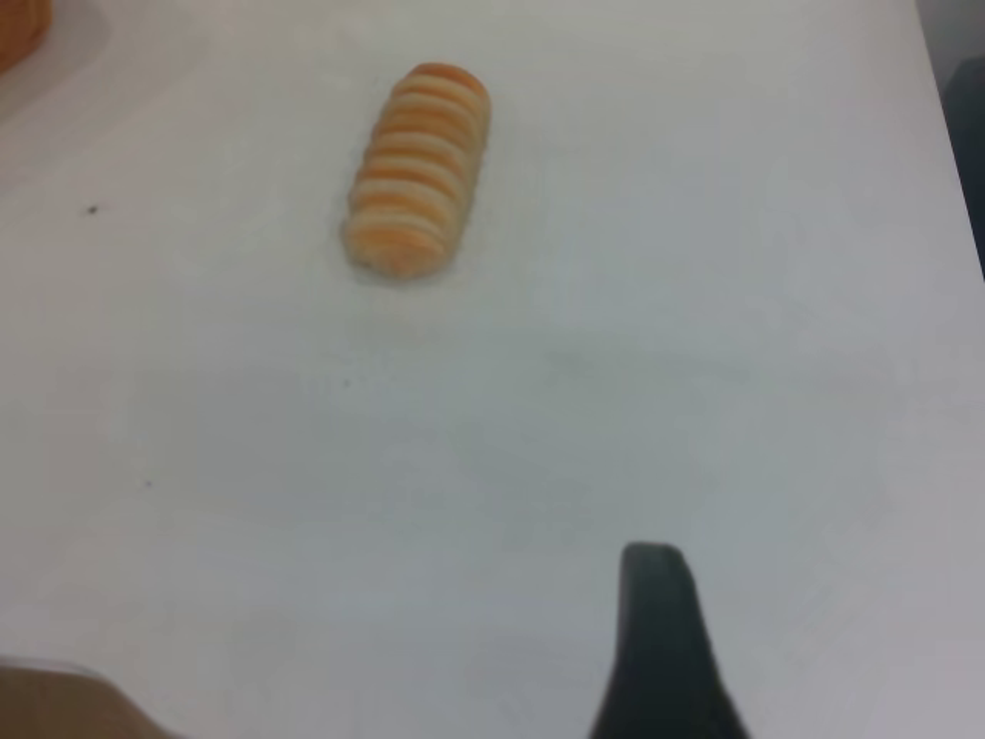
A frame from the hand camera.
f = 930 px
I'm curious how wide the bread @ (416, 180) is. Roughly 6.1 cm
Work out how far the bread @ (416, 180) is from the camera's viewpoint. Roughly 49.3 cm
